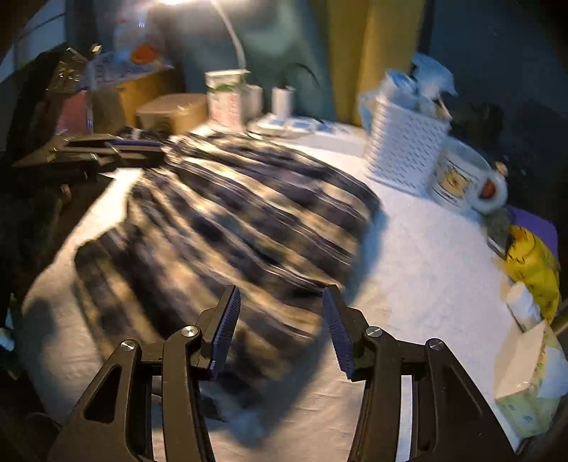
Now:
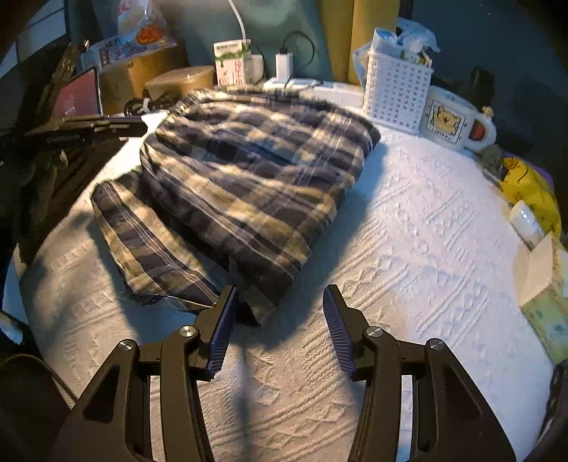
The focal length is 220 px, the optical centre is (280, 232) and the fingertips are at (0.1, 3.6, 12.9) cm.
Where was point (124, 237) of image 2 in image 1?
[105, 320]
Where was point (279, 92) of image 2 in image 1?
[274, 150]
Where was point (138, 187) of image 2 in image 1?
[121, 253]
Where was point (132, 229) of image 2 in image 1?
[114, 311]
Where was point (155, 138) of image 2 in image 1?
[140, 191]
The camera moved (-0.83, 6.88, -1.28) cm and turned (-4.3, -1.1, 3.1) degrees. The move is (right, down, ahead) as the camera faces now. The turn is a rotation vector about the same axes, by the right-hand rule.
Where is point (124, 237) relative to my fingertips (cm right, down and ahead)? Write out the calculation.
Match in image 1: (105, 320)
Lens distortion: too large to triangulate
Estimated depth ≈ 15.1 cm
Right of the camera ≈ -13.2 cm
Down from the camera ≈ 0.5 cm
Offset = (right, down, depth) − fingertips = (-13.2, 0.5, 15.1) − (0.1, 3.6, 12.9) = (-13.3, -3.1, 2.2) cm
Between the fingers? no
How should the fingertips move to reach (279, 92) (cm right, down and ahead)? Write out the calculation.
Match in image 1: (274, 150)
Lens distortion: too large to triangulate
Estimated depth ≈ 23.4 cm
Right of the camera ≈ 0.0 cm
Down from the camera ≈ -17.5 cm
Offset = (right, down, depth) − fingertips = (0.0, -17.5, 23.4) − (0.1, 3.6, 12.9) = (-0.1, -21.1, 10.5) cm
Between the fingers? no
